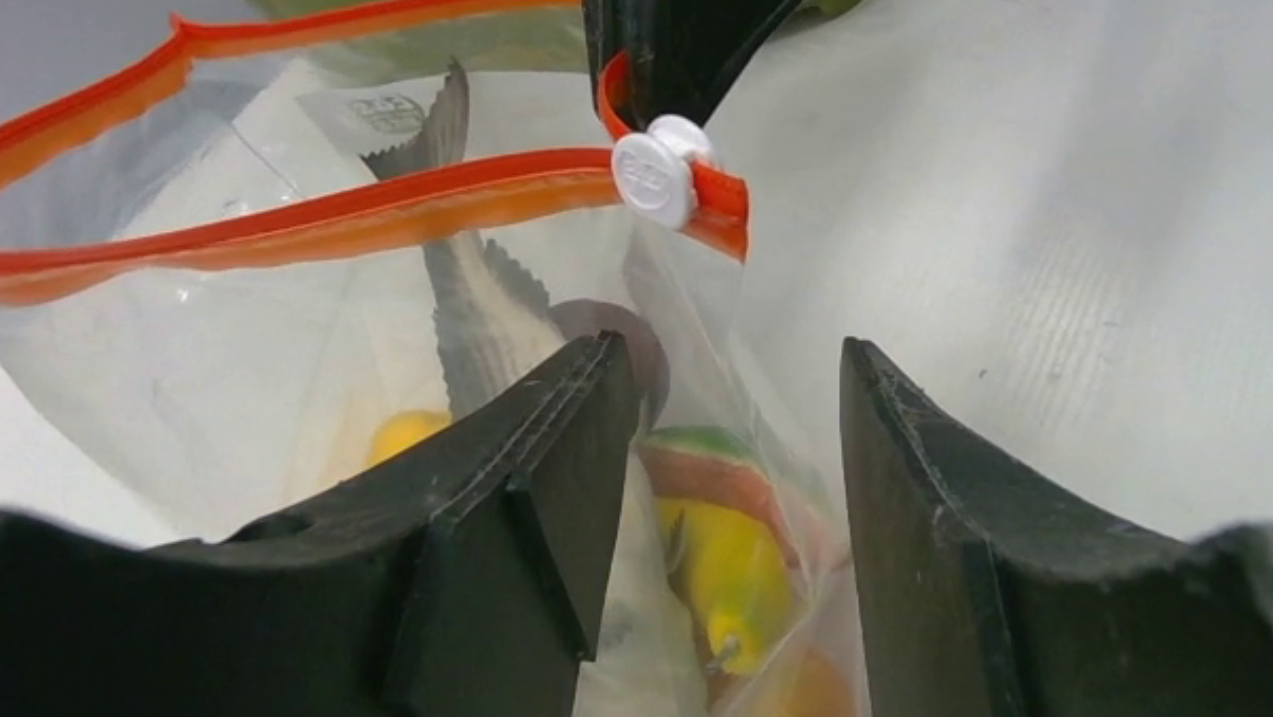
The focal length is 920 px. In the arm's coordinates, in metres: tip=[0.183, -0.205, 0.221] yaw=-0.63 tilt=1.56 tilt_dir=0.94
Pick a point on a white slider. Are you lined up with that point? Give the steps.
White slider: pixel (660, 176)
Where the gripper would land if it went straight down: (904, 684)
Gap right in the image ≈ -0.002 m
Gap up in the image ≈ 0.013 m
Image right, in the arm's axes = (cos(yaw), sin(yaw)) = (cos(-0.63), sin(-0.63)) = (0.808, -0.589)
Image up, in the arm's axes = (-sin(yaw), cos(yaw)) = (0.589, 0.808)
Move = gap right * image right + gap up * image up = -0.002 * (0.808, -0.589) + 0.013 * (0.589, 0.808) = (0.006, 0.012) m
Target = tip + move = (0.183, -0.205) + (0.006, 0.012) = (0.189, -0.193) m
Distance to move = sqrt(0.006^2 + 0.012^2) = 0.013 m
Lined up (within 0.02 m)? 0.013 < 0.02, so yes
